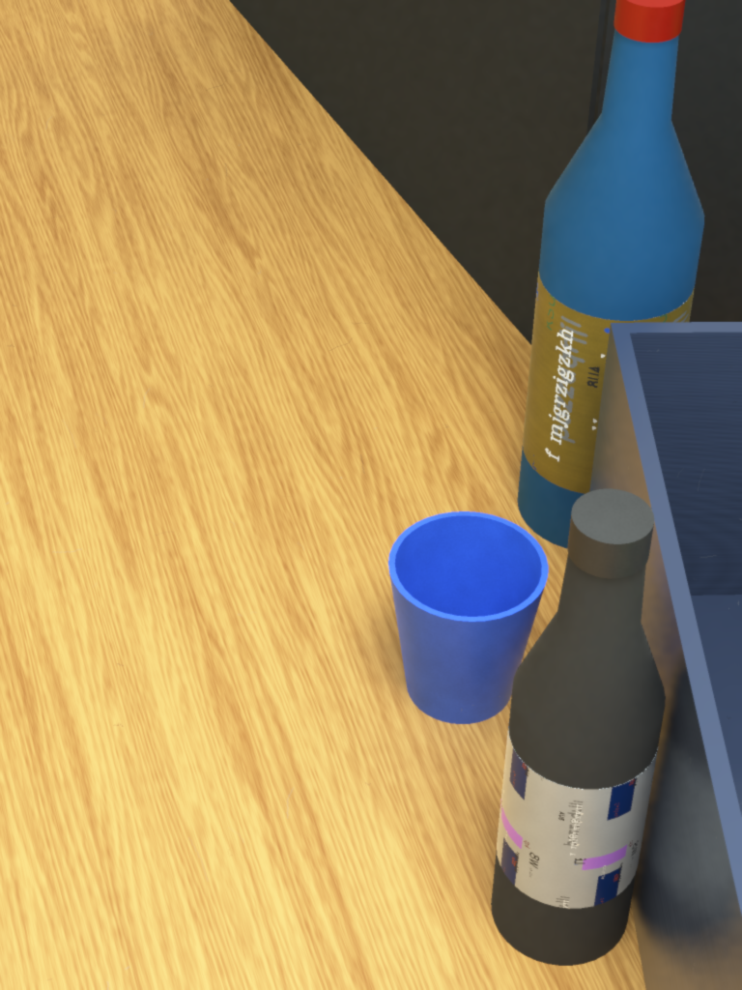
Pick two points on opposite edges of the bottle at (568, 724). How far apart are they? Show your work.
True span ≈ 5.9 cm
Edges: (509, 719), (659, 734)
Apparent span = √((659 − 509)² + (734 − 719)²) = 151 px
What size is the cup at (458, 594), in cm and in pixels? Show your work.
True span ≈ 10.0 cm
Edges: (423, 712), (484, 513)
Apparent span = √((484 − 423)² + (712 − 513)²) = 208 px
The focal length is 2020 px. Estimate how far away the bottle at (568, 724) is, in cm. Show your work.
Depth = focal length × true span ÷ apparent span = 2020 × 5.9 ÷ 151 = 78.9 cm
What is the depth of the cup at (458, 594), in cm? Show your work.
Depth = focal length × true span ÷ apparent span = 2020 × 10.0 ÷ 208 = 97.1 cm
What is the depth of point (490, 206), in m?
1.189
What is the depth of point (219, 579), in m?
1.036
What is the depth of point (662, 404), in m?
0.946
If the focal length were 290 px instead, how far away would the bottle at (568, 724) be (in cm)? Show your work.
Depth = focal length × true span ÷ apparent span = 290 × 5.9 ÷ 151 = 11.3 cm
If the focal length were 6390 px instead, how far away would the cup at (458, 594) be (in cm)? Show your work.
Depth = focal length × true span ÷ apparent span = 6390 × 10.0 ÷ 208 = 307.2 cm
